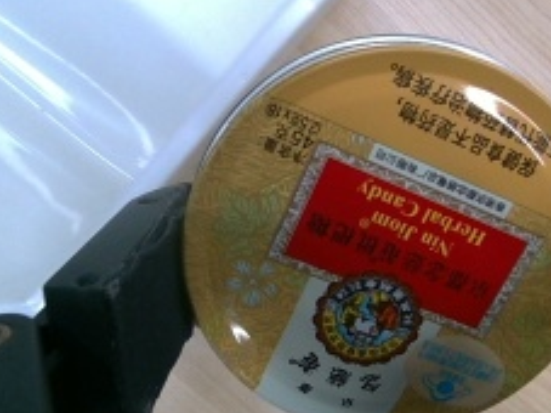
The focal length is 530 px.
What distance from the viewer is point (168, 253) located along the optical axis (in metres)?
0.08

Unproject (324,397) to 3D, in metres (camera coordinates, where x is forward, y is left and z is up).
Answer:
(0.087, -0.008, -0.031)

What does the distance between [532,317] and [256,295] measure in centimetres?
4.4

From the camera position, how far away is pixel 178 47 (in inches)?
9.40

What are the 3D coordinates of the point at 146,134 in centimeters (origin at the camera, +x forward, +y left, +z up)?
(24.7, 5.7, 3.3)

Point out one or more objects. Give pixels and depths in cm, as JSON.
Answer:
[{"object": "round gold candy tin", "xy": [396, 236], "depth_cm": 7.8}]

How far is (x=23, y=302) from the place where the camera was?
0.870 ft

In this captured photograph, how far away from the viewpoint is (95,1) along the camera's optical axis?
0.778 ft

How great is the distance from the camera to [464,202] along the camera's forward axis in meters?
0.08

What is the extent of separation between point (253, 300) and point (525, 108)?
50 mm

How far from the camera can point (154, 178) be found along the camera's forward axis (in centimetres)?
24.8

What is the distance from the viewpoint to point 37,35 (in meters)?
0.24

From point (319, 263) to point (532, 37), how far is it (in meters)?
0.21

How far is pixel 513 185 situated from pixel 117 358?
0.06m

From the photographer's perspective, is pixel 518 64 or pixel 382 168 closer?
pixel 382 168

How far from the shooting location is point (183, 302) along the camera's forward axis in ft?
0.29

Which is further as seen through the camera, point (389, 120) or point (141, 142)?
point (141, 142)

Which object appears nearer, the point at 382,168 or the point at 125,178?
the point at 382,168
